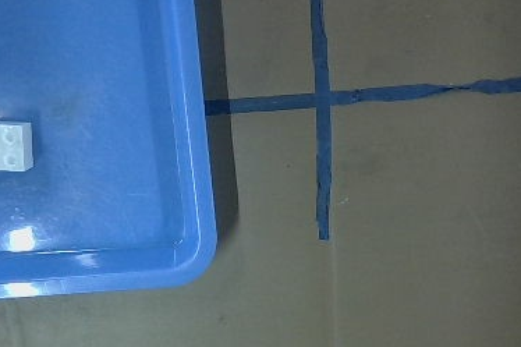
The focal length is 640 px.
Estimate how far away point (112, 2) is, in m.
0.433
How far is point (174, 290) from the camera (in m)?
0.497
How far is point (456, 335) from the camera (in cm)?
50.2
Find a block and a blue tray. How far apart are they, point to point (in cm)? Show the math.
Block: at (4, 141), depth ≈ 44.6 cm
Blue tray: at (50, 22), depth ≈ 43.9 cm
Gap across the image ≈ 8.7 cm
Depth gap = 44.6 − 43.9 = 0.7 cm
Total distance = √(gap across the image² + depth gap²) = √(8.7² + 0.7²) = 8.7 cm
